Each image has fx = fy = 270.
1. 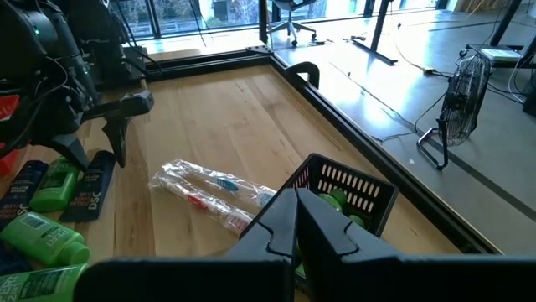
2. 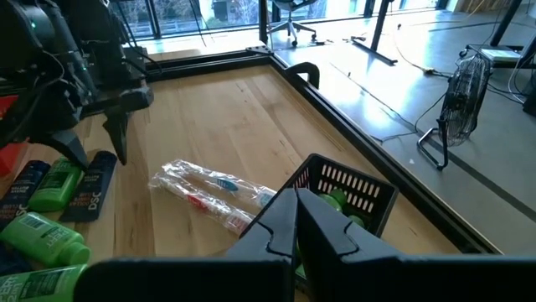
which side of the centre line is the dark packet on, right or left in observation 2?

left

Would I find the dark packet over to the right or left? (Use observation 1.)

left

